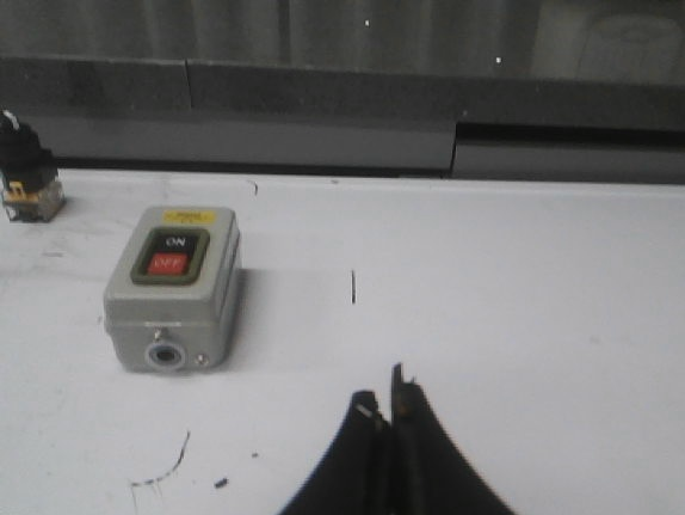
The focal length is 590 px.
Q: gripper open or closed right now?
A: The gripper looks closed, with its finger tips together.
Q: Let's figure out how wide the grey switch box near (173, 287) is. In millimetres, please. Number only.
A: 78
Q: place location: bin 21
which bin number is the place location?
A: Bin 21
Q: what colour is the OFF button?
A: Red
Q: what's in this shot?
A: A grey ON/OFF switch box on a marked white surface, with a dark gripper at the bottom and a small black component at the left edge.
